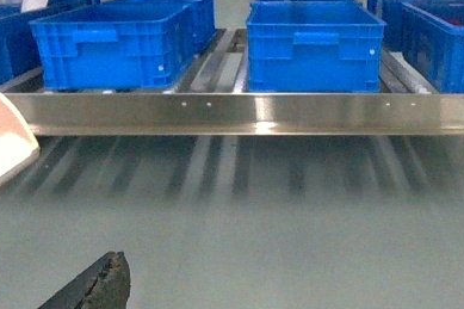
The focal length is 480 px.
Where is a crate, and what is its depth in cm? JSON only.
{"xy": [322, 48], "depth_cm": 109.6}
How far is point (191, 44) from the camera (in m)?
1.460
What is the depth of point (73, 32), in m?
1.096
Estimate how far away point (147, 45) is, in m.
1.113
